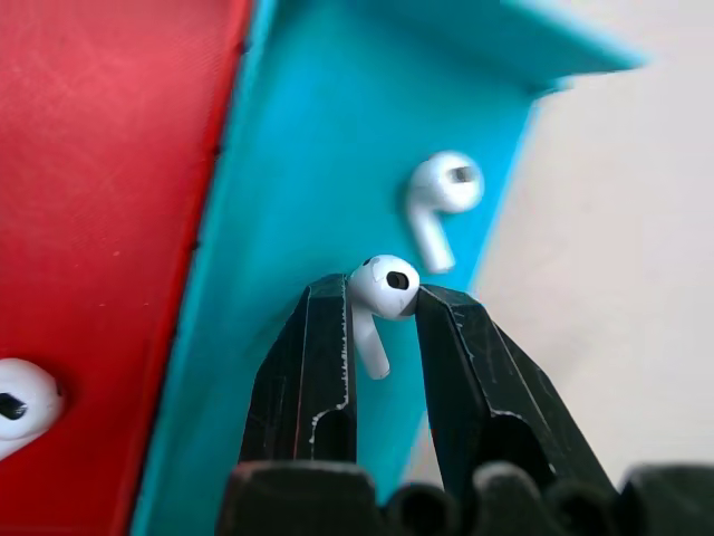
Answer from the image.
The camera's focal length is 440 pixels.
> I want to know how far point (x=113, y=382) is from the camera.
I'd estimate 9.7 centimeters.
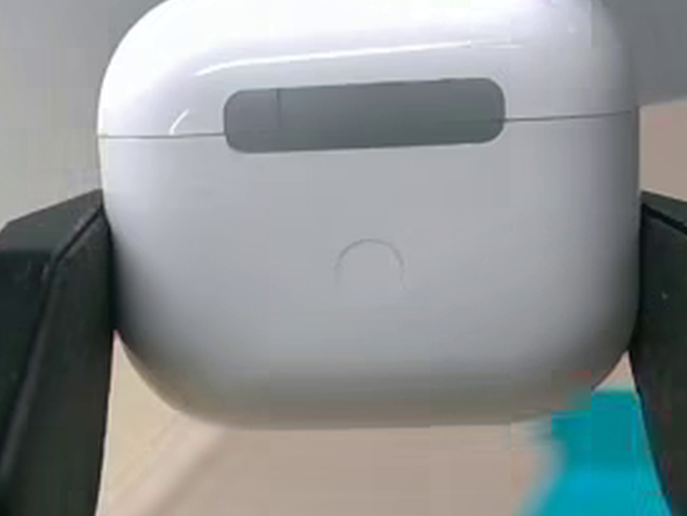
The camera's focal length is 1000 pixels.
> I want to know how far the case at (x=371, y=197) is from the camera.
I'd estimate 8.8 centimeters.
